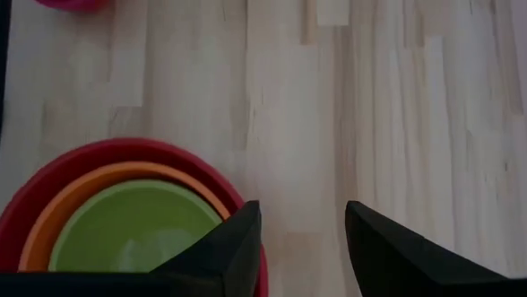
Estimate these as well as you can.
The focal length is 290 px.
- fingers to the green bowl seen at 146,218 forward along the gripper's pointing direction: 17.2 cm.
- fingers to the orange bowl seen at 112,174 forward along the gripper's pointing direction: 15.7 cm.
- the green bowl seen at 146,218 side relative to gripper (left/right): Left.
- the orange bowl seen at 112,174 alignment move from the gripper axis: Left: 16.3 cm, then down: 5.2 cm.
